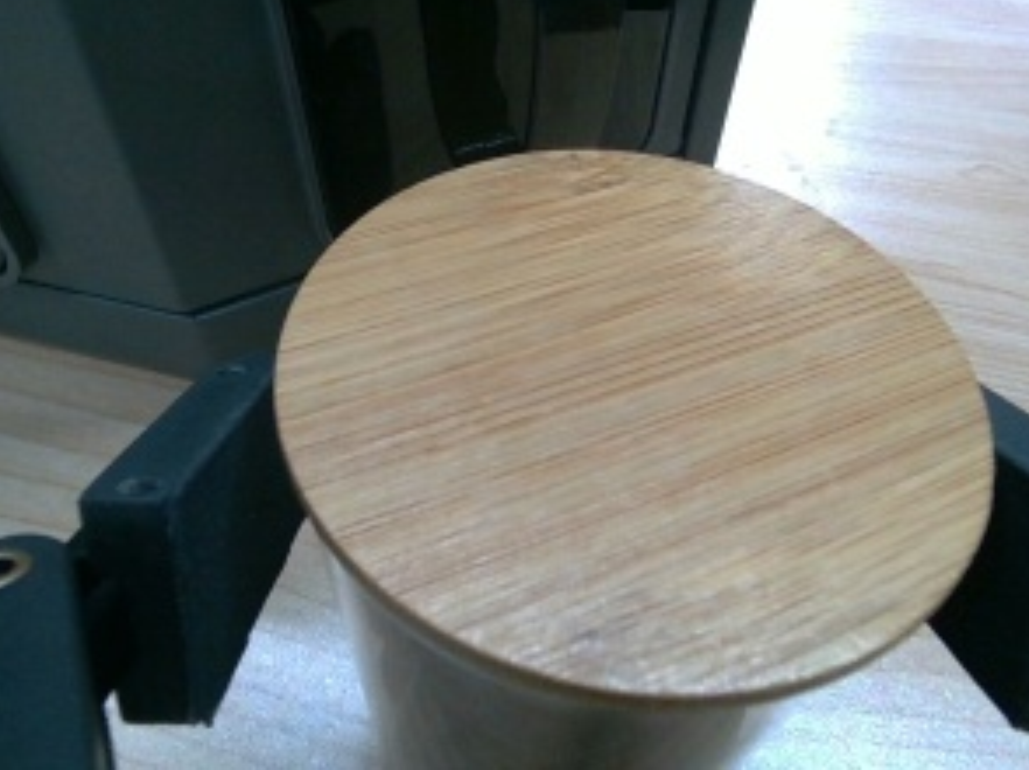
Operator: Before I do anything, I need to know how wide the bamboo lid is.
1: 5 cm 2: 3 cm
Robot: 1
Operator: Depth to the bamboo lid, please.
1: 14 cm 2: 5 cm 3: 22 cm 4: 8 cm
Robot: 2
